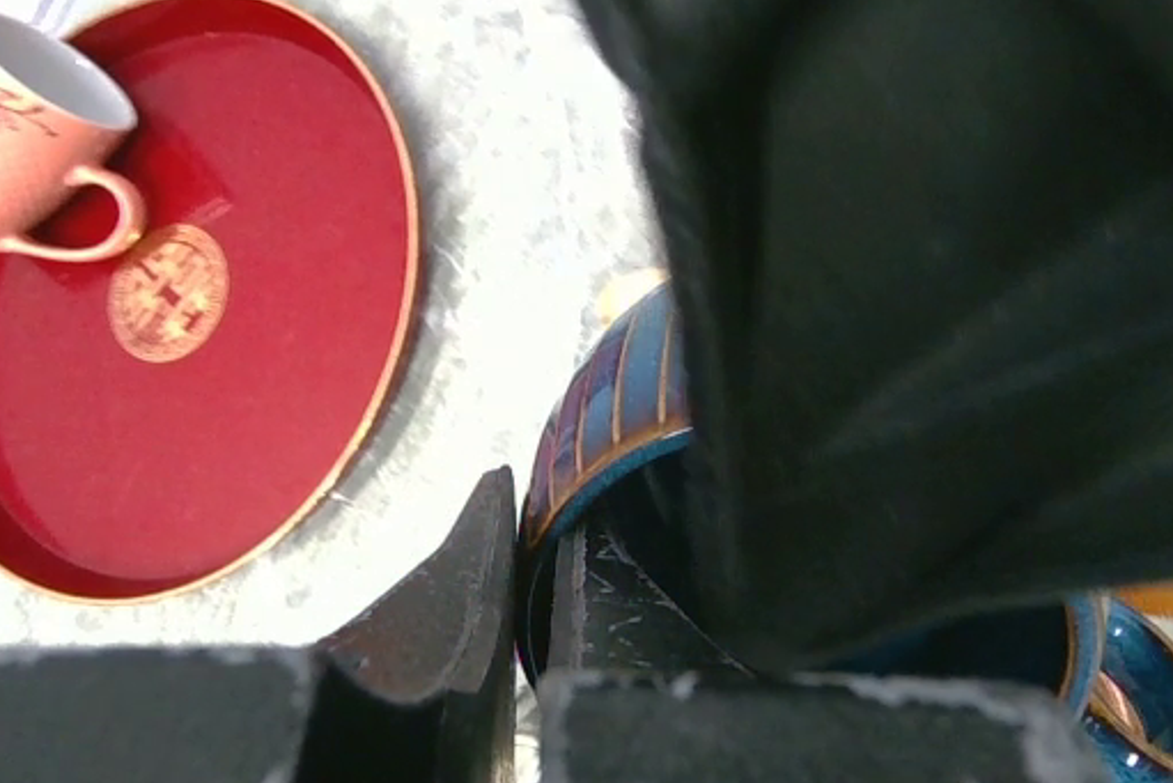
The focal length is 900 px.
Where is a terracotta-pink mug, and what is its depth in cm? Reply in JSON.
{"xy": [19, 127], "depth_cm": 40.7}
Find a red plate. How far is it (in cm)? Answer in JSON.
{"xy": [129, 421], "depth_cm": 44.2}
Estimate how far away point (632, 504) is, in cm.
15.1
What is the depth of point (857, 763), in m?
0.031
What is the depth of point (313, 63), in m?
0.444
